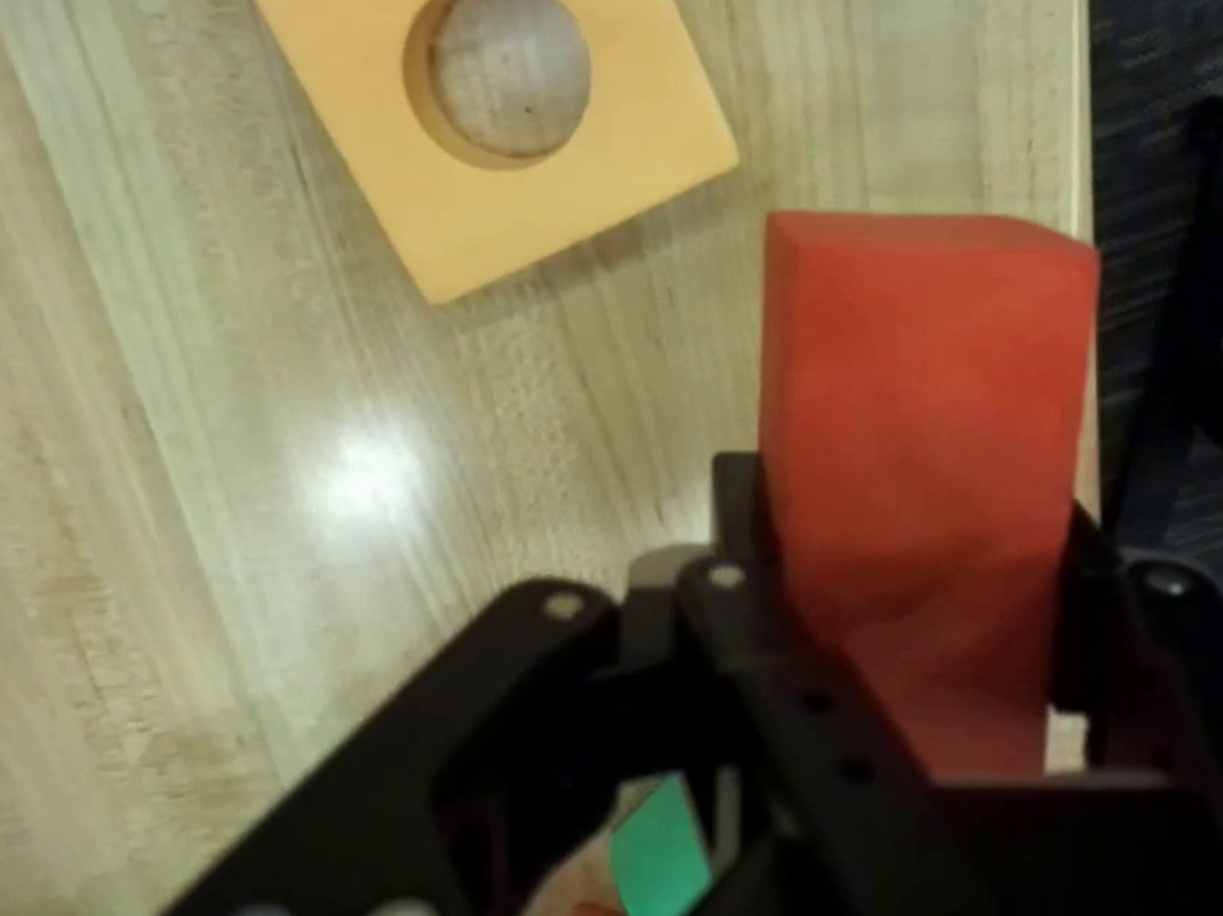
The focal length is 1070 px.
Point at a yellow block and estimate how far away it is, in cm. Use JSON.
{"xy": [485, 210], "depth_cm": 22.5}
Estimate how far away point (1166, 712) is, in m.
0.099
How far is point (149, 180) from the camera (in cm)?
24.6
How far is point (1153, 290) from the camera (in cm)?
131.9
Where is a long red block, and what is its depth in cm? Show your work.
Pixel: (931, 308)
Opposite edges: (769, 491), (1071, 502)
Span in pixels = √((1071 - 769)² + (502 - 491)²) = 302 px
Actual span ≈ 3.8 cm
Depth = focal length × actual span / span in pixels = 1070 × 3.8 / 302 = 13.5 cm
